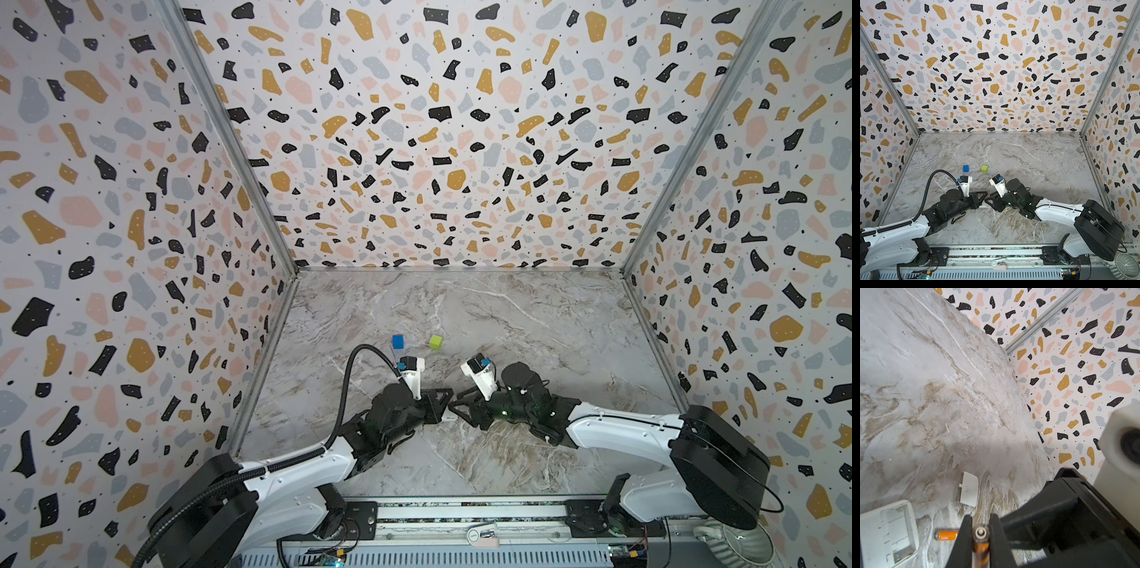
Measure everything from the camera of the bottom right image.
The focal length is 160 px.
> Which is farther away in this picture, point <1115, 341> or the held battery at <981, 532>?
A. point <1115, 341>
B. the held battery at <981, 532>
A. point <1115, 341>
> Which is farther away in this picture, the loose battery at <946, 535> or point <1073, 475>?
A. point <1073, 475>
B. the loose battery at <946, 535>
B. the loose battery at <946, 535>
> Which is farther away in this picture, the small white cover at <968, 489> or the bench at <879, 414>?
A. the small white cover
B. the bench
A. the small white cover
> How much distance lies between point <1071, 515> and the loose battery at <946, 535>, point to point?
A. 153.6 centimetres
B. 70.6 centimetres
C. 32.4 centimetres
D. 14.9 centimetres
D. 14.9 centimetres
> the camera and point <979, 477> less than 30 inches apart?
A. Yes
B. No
A. Yes
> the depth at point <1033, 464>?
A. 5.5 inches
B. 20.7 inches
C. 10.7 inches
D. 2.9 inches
B. 20.7 inches
